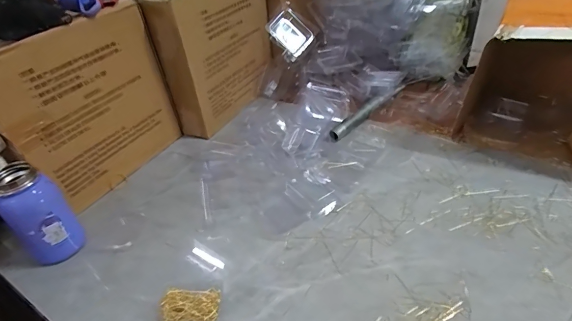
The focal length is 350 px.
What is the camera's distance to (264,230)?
0.517 m

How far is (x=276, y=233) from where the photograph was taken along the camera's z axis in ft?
1.672

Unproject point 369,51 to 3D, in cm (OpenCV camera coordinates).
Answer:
(20.1, -26.6, 87.8)

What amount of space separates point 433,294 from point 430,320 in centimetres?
3.6

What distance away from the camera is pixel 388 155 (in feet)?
2.070

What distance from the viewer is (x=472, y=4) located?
0.772 m

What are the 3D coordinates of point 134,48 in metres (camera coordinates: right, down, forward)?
(-0.267, -0.197, 0.614)

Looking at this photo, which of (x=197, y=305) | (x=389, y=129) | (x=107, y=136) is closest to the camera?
(x=197, y=305)

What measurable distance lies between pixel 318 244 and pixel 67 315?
33.7cm

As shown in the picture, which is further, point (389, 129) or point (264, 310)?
point (389, 129)

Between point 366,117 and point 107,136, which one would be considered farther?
point 366,117

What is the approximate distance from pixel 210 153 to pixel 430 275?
41.7cm

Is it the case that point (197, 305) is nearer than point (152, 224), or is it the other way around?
point (197, 305)

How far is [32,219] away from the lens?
451mm

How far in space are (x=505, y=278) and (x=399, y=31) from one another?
2.022ft

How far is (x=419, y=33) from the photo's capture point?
817 millimetres

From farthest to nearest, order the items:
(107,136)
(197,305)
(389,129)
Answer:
1. (389,129)
2. (107,136)
3. (197,305)

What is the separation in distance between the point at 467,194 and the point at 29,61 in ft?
2.150

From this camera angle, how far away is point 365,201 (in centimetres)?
54.6

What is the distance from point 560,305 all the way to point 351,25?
25.17 inches

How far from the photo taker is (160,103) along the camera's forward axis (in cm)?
68.9

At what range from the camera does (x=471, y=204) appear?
0.522m

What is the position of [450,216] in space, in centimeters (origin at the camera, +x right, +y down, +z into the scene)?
(23.1, 8.1, 50.7)
